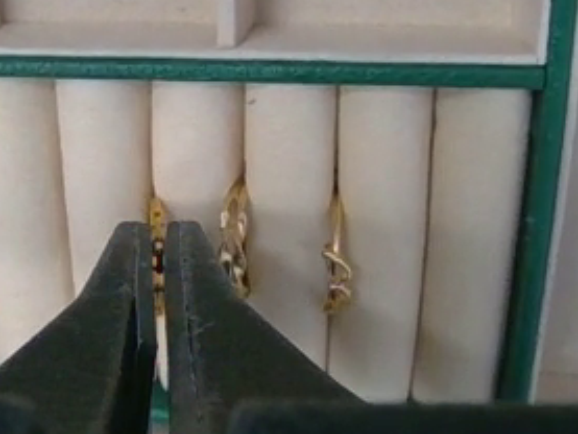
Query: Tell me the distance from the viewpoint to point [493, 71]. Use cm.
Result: 13.7 centimetres
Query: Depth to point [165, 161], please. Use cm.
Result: 15.2 centimetres
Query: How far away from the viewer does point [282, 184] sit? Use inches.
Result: 6.0 inches
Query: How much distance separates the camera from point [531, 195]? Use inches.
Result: 5.8 inches
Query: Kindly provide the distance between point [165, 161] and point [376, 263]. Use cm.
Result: 3.9 centimetres
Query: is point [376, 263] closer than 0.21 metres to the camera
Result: Yes
